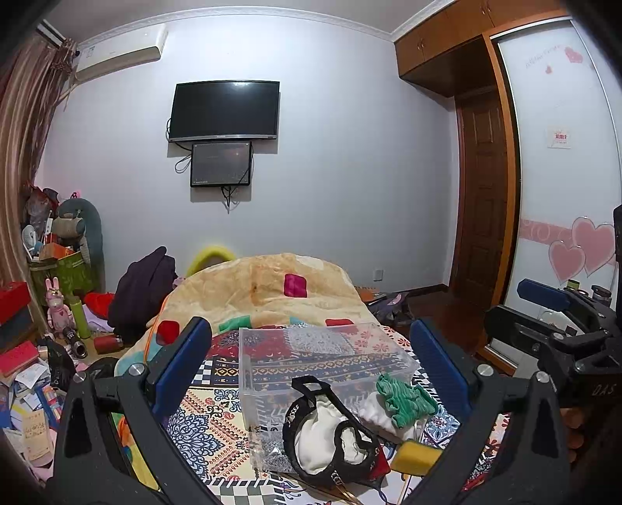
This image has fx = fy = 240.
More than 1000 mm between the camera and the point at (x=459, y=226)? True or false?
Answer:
true
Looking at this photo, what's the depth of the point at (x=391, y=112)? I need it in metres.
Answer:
approximately 1.686 m
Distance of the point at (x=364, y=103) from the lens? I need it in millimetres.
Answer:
approximately 1605 mm
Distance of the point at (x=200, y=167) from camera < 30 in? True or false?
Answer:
false
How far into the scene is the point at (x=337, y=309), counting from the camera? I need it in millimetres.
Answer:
approximately 795 mm
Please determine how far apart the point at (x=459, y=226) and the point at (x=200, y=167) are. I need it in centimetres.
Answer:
approximately 227.4 cm
